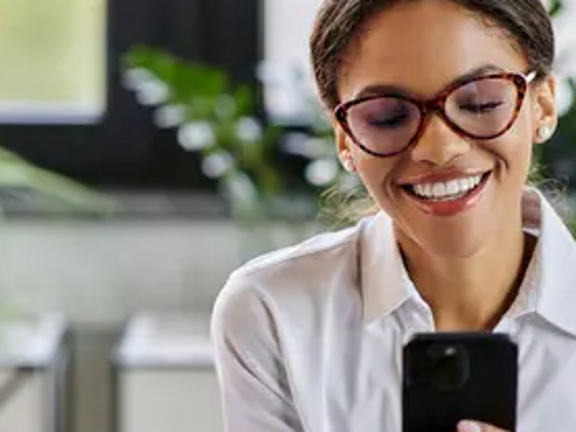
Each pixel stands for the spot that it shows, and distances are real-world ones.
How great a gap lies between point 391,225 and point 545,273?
0.42ft

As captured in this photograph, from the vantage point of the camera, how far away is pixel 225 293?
159cm

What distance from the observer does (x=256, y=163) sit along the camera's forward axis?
300 centimetres

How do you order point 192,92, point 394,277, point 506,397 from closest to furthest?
point 506,397
point 394,277
point 192,92

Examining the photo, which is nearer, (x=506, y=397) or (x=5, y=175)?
(x=506, y=397)

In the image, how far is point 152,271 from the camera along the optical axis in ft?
10.7

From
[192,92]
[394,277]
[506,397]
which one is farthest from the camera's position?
[192,92]

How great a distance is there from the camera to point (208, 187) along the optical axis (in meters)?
3.32

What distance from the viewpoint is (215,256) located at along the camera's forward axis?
10.7 feet

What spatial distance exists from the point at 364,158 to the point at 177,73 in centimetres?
148

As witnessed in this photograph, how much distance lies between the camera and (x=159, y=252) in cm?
327

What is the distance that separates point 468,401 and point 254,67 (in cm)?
206

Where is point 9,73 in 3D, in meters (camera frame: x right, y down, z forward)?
(-0.45, -0.23, 3.32)

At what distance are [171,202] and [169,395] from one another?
0.46 metres

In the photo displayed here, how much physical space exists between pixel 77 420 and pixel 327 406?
1783mm

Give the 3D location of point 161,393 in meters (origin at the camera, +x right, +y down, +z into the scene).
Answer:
(-0.18, 0.25, 2.89)

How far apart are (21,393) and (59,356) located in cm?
17

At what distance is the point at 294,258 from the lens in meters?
1.60

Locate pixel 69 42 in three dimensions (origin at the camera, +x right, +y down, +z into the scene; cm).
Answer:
(-36, -28, 331)

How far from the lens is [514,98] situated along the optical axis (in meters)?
1.43

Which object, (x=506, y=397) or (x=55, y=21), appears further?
(x=55, y=21)

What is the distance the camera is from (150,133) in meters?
3.32

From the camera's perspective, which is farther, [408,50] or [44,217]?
[44,217]
